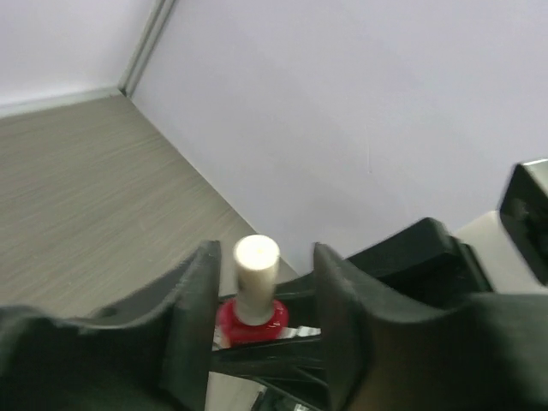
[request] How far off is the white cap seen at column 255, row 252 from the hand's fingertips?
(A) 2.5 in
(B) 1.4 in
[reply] B
